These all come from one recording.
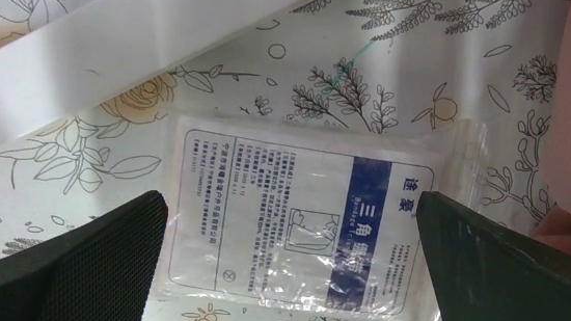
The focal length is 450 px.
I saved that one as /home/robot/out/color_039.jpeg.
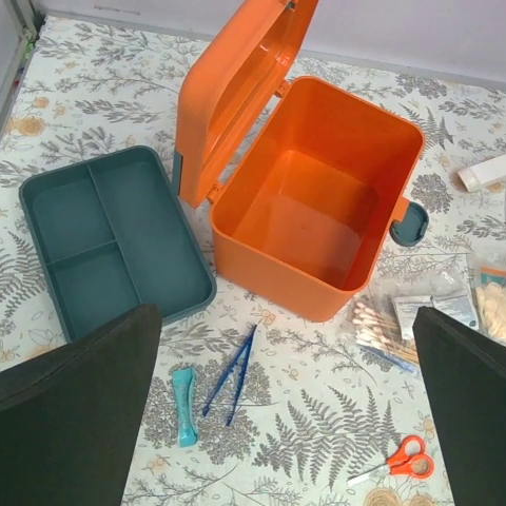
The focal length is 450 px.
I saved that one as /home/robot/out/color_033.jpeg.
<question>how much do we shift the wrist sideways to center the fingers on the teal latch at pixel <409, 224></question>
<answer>right: 11.6 centimetres</answer>
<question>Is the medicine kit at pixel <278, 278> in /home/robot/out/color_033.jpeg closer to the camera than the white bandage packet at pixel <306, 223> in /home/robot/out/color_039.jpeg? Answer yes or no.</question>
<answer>no</answer>
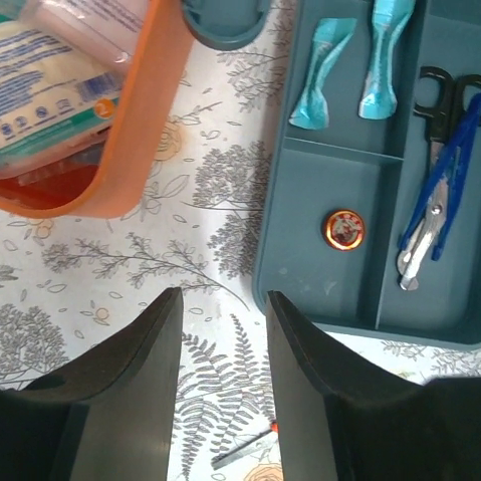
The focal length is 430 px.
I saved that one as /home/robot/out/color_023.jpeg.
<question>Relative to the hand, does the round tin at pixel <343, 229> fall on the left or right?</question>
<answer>right</answer>
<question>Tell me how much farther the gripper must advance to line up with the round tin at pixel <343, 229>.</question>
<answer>around 10.1 centimetres</answer>
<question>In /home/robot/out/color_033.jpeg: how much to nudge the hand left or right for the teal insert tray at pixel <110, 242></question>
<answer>left: 19.8 centimetres</answer>
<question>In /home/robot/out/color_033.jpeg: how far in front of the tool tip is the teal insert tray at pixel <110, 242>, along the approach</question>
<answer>around 24.3 centimetres</answer>
